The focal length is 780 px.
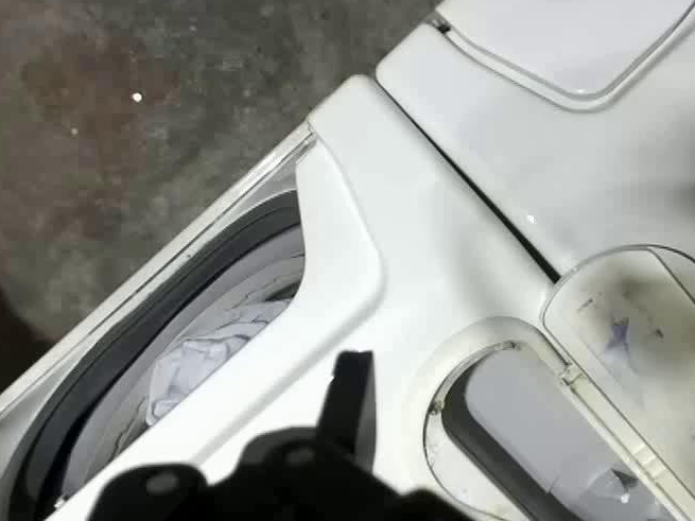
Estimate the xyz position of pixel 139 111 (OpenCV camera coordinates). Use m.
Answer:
(-0.363, -0.262, 1.444)

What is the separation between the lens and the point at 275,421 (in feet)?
1.779

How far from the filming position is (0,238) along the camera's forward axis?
1501mm

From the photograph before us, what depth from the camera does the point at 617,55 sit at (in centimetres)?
51.1

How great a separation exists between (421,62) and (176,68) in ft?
3.088

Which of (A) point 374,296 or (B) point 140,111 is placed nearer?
(A) point 374,296

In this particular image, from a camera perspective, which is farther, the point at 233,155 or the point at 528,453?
the point at 233,155

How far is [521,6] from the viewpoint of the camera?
53.9 centimetres

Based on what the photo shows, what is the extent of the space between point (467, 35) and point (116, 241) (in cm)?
108.1

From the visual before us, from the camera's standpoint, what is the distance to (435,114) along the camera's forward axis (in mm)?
562

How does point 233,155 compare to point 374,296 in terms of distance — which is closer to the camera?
point 374,296

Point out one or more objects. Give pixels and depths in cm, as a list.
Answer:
- stained lid (658, 369): 52.5 cm

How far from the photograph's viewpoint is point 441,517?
0.094 metres

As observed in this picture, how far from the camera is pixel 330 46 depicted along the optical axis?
1.409 metres

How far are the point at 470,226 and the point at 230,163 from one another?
991mm

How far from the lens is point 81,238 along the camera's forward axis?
1.500m

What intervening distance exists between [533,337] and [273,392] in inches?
7.23

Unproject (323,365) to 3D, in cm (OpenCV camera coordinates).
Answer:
(-1.6, 7.3, 54.0)
